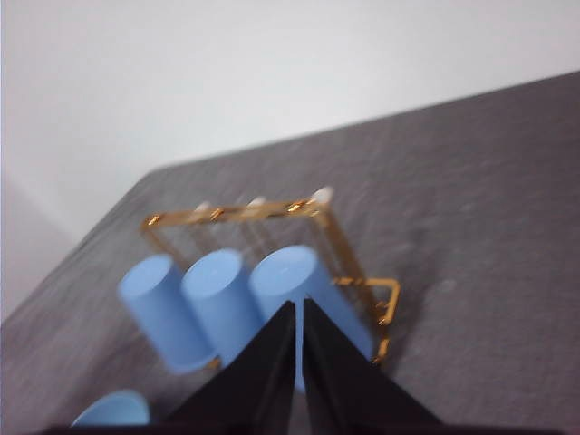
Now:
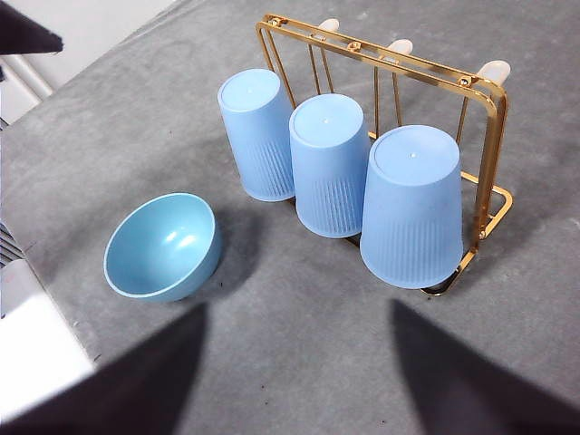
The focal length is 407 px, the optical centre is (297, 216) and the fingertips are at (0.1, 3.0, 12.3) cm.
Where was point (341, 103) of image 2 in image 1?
[220, 256]
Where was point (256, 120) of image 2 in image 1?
[158, 295]
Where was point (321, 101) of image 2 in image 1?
[205, 260]
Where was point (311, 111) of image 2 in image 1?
[199, 270]
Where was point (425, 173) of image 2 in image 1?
[295, 278]
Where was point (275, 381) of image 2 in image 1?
out of view
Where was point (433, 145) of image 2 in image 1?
[296, 256]
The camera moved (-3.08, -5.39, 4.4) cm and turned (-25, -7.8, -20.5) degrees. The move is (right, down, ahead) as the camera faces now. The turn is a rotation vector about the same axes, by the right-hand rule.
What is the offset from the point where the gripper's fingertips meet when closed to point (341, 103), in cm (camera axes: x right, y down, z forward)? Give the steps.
In image 1: (220, 256)
Lens distortion: small
Corrected for the turn = (220, 256) rotated by (25, 7.8, 20.5) degrees = (296, 56)
Shift in y = 56 − 103 = -47 px
Pixels from centre = 56 − 216 = -160 px
Depth = (focal length × move down − pixels from centre × move ahead) / shift = (407 × (-5.39) − (-160) × 4.4) / (-47) = (-2193.73 − (-704)) / (-47) = -1489.73 / (-47) = 31.7 cm
Right of the camera = (x − centre x) × depth / focal length = (341 − 297) × 31.7 / 407 = 3.4 cm
Down from the camera = (y − centre y) × depth / focal length = (103 − 216) × 31.7 / 407 = -8.8 cm
From the fingertips = (right, down, depth) − fingertips = (3.4, -8.8, 31.7) − (0.1, 3.0, 12.3) = (3.3, -11.8, 19.4) cm
Between the fingers? no
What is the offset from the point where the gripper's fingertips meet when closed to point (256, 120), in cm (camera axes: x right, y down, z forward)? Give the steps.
In image 1: (158, 295)
Lens distortion: small
Corrected for the turn = (158, 295) rotated by (25, 7.8, 20.5) degrees = (227, 74)
Shift in y = 74 − 120 = -46 px
Pixels from centre = 74 − 216 = -142 px
Depth = (focal length × move down − pixels from centre × move ahead) / shift = (407 × (-5.39) − (-142) × 4.4) / (-46) = (-2193.73 − (-624.8)) / (-46) = -1568.93 / (-46) = 34.1 cm
Right of the camera = (x − centre x) × depth / focal length = (256 − 297) × 34.1 / 407 = -3.4 cm
Down from the camera = (y − centre y) × depth / focal length = (120 − 216) × 34.1 / 407 = -8.0 cm
From the fingertips = (right, down, depth) − fingertips = (-3.4, -8.0, 34.1) − (0.1, 3.0, 12.3) = (-3.5, -11.0, 21.8) cm
Between the fingers? no
